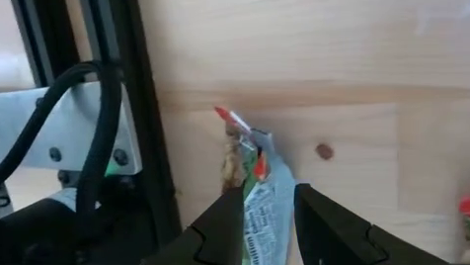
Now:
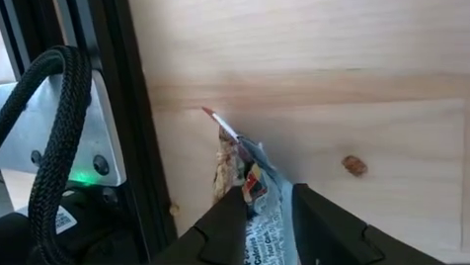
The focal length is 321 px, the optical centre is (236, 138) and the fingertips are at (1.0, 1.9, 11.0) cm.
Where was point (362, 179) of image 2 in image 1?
[330, 161]
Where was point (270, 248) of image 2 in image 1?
[264, 219]
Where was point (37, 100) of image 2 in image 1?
[60, 104]
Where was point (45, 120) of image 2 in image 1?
[66, 120]
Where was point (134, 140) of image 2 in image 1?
[146, 136]
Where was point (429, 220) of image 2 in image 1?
[376, 189]
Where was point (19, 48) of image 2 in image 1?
[42, 61]
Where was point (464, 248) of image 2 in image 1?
[400, 208]
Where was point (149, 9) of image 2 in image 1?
[160, 29]
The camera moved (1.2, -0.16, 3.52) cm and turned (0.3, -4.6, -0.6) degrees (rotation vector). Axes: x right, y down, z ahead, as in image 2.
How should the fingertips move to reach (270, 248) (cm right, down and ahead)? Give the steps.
Match in image 1: (264, 219)
Lens distortion: small
With the camera's turn undone = (264, 219) rotated by (-0.3, 4.6, 0.6) degrees = (289, 222)
Shift in y = 222 − 248 = -26 px
Pixels from centre = 222 − 138 = 84 px
Depth = (focal length × move down − pixels from centre × move ahead) ÷ shift = (321 × (-0.16) − 84 × 3.52) ÷ (-26) = (-51.36 − 295.68) ÷ (-26) = -347.04 ÷ (-26) = 13.3 cm
Right of the camera = (x − centre x) × depth ÷ focal length = (270 − 236) × 13.3 ÷ 321 = 1.4 cm
Down from the camera = (y − centre y) × depth ÷ focal length = (248 − 138) × 13.3 ÷ 321 = 4.6 cm
Offset = (right, down, depth) − fingertips = (1.4, 4.6, 13.3) − (1.0, 1.9, 11.0) = (0.4, 2.7, 2.3) cm
Would closing now pinch that exact spot? no
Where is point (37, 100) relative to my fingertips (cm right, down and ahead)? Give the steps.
Match in image 1: (60, 104)
Lens distortion: small
With the camera's turn undone = (60, 104) rotated by (-0.3, 4.6, 0.6) degrees = (93, 105)
Shift in x = 93 − 37 = 56 px
Pixels from centre = 93 − 236 = -143 px
Depth = (focal length × move right − pixels from centre × move ahead) ÷ shift = (321 × 1.2 − (-143) × 3.52) ÷ 56 = (385.2 − (-503.36)) ÷ 56 = 888.56 ÷ 56 = 15.9 cm
Right of the camera = (x − centre x) × depth ÷ focal length = (37 − 236) × 15.9 ÷ 321 = -9.9 cm
Down from the camera = (y − centre y) × depth ÷ focal length = (100 − 138) × 15.9 ÷ 321 = -1.9 cm
Offset = (right, down, depth) − fingertips = (-9.9, -1.9, 15.9) − (1.0, 1.9, 11.0) = (-10.9, -3.8, 4.9) cm
Would closing now pinch that exact spot? no
